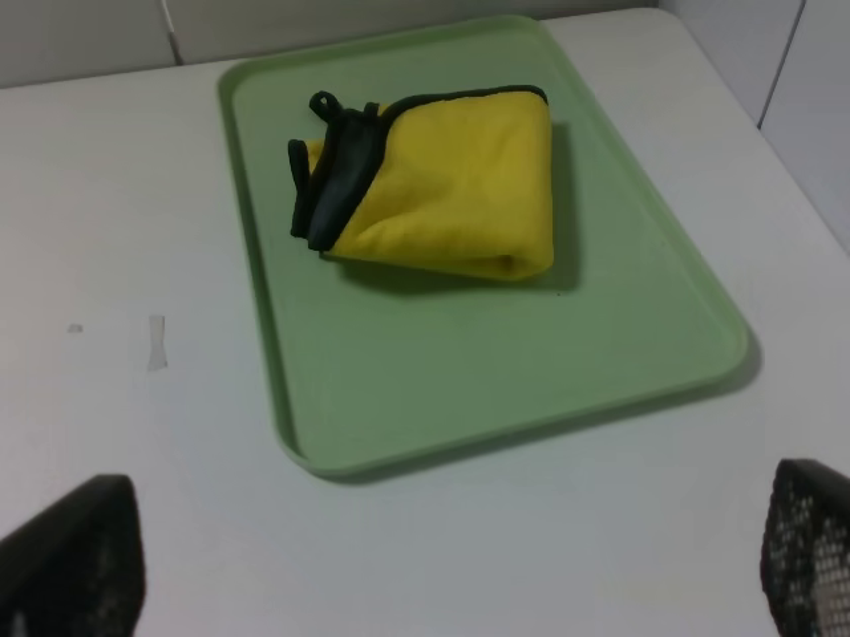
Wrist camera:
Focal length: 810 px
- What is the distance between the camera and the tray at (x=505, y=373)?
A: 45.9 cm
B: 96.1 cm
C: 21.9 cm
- A
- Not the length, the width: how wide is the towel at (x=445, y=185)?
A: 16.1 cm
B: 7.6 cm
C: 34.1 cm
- A
